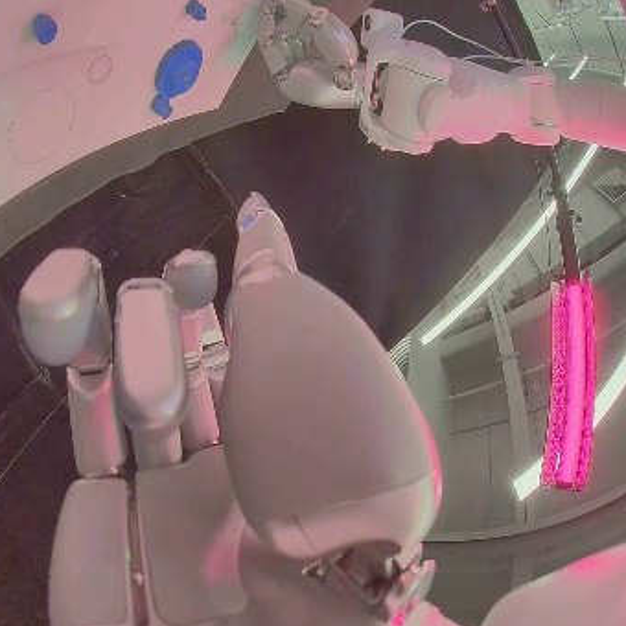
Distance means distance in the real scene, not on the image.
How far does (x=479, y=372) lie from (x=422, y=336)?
0.969 m

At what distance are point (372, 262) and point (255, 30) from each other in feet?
3.285

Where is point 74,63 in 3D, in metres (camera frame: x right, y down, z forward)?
(-0.165, -0.147, 0.086)

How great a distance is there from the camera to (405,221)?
3.565ft

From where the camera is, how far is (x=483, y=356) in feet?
8.536

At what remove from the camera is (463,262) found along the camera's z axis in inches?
46.76

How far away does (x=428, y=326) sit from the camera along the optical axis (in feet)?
7.911

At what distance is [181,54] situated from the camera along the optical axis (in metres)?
0.173

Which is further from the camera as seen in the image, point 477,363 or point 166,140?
point 477,363

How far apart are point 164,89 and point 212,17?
8.4 centimetres

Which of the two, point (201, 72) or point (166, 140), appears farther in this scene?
point (166, 140)

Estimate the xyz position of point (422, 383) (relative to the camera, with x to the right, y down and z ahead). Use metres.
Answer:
(1.085, 0.556, 2.339)

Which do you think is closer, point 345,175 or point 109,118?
point 109,118

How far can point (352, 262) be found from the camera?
1.179 m

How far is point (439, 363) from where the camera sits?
2662 mm

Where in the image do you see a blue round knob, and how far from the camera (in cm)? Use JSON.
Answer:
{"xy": [177, 67], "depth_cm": 17.9}

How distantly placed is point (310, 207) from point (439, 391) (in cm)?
236.4

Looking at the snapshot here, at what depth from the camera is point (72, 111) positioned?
11.4cm
